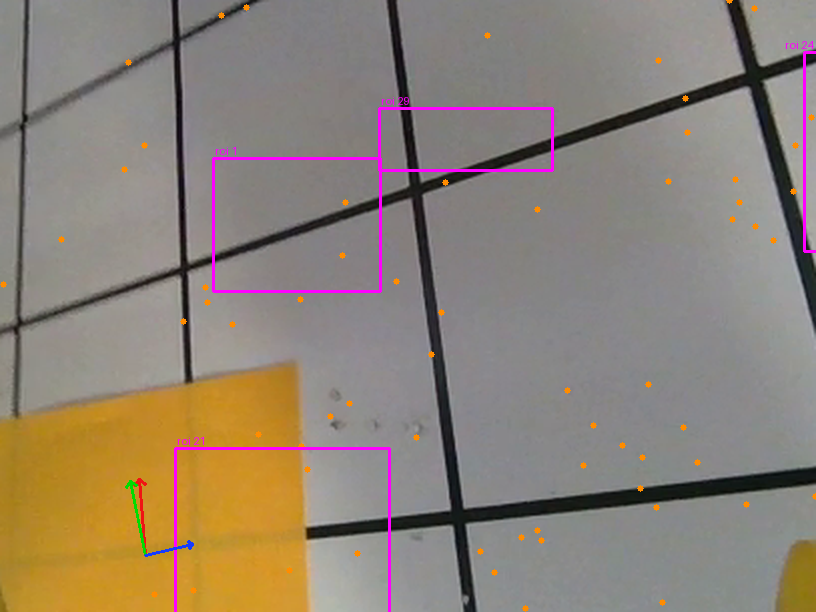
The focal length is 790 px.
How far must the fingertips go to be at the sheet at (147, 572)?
About 21.2 cm from the sheet at (147, 572).
